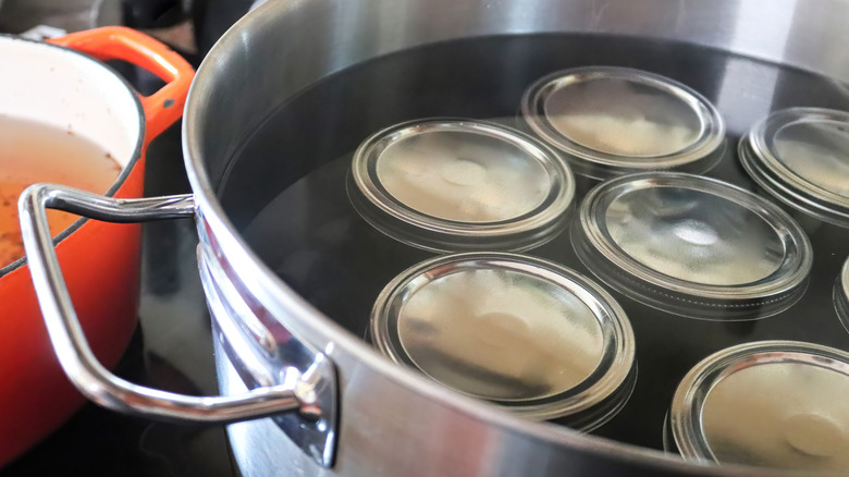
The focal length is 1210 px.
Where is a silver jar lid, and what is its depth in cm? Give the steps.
Position in the image: (508, 331)
Opposite edges: (376, 303), (632, 362)
Size in the image = √((632 − 376)² + (362 − 303)²) = 263 px
True size ≈ 7.6 cm
Depth = focal length × true size / size in the image = 1210 × 7.6 / 263 = 35.0 cm
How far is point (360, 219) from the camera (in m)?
0.379
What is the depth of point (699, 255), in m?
0.374
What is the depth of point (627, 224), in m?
0.383
